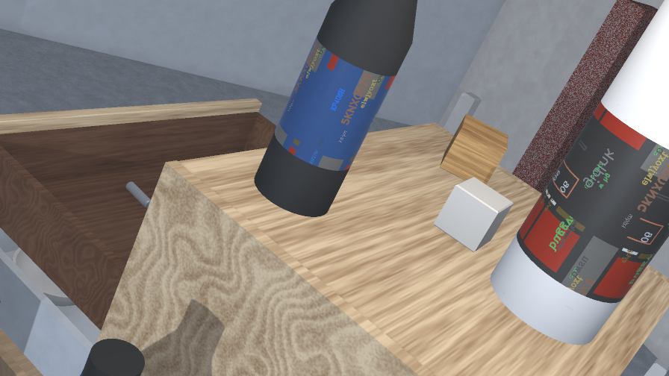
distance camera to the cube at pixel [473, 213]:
60.9 cm
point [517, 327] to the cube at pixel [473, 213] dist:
10.5 cm
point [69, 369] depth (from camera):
64.7 cm
